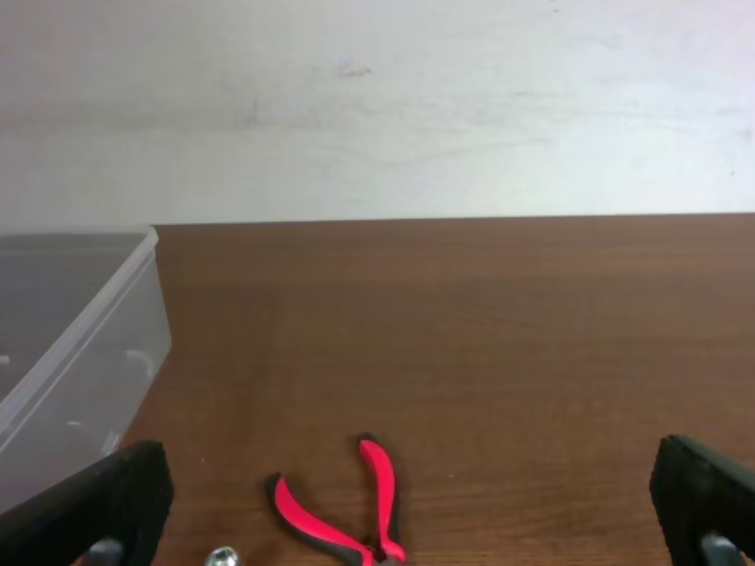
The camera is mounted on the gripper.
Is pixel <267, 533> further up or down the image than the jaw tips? In the image, pixel <267, 533> appears further down.
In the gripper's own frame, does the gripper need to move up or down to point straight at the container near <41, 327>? You'd move down.
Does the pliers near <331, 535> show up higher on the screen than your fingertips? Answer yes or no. No.
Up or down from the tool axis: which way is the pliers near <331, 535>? Move the gripper down.
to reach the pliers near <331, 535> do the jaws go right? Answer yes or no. No
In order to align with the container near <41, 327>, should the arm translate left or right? Left!
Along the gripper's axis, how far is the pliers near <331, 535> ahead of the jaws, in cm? Still 10.1 cm.
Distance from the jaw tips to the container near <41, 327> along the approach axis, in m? Close to 0.273 m.
